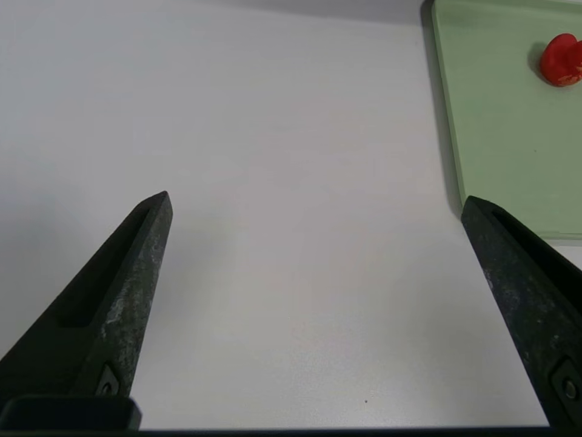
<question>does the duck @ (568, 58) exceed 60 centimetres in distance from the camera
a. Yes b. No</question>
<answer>b</answer>
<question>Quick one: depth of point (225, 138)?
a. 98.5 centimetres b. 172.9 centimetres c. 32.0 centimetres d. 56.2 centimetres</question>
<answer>c</answer>
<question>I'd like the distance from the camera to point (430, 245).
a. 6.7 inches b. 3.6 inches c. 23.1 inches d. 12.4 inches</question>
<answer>d</answer>
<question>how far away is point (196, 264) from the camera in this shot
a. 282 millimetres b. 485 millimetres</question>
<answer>a</answer>
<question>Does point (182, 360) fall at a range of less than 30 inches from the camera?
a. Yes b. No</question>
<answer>a</answer>
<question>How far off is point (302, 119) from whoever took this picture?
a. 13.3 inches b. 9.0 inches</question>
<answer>a</answer>
